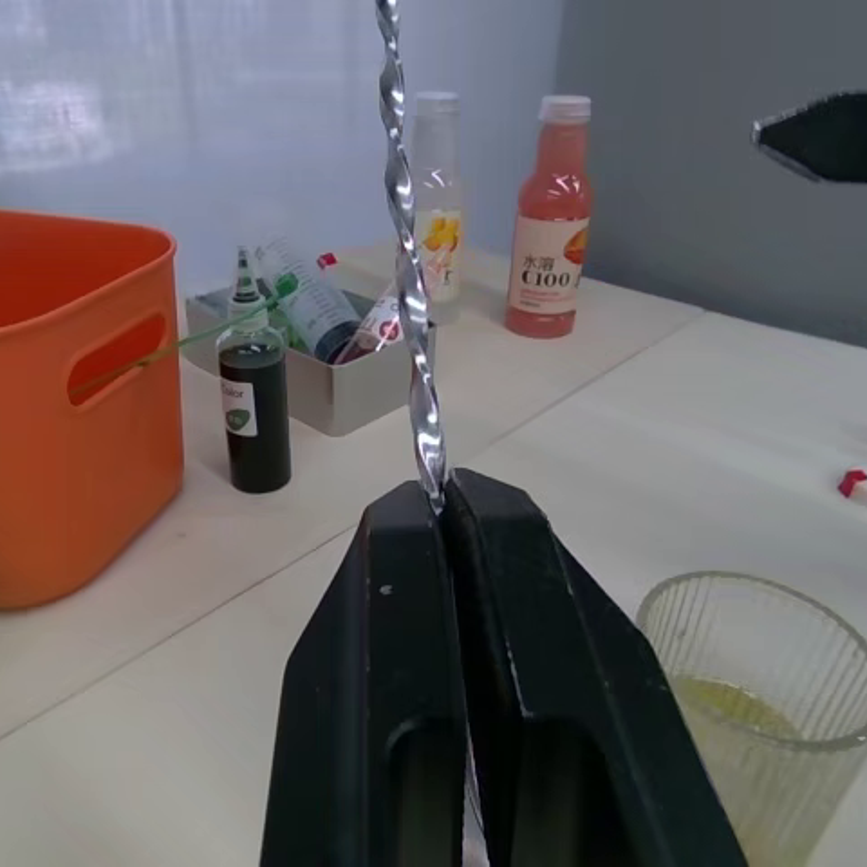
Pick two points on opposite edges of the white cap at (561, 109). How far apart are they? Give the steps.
Real size ≈ 3.9 cm
Edge pixels: (540, 109), (589, 109)
Size in the image = 589 - 540 = 49 px
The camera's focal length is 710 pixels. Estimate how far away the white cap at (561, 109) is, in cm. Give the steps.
Distance from the camera = focal length · real size / size in the image = 710 · 3.9 / 49 = 56.5 cm
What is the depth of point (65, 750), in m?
0.283
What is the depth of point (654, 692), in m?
0.060
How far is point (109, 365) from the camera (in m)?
0.352
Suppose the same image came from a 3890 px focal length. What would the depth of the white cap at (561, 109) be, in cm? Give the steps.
Distance from the camera = focal length · real size / size in the image = 3890 · 3.9 / 49 = 309.6 cm
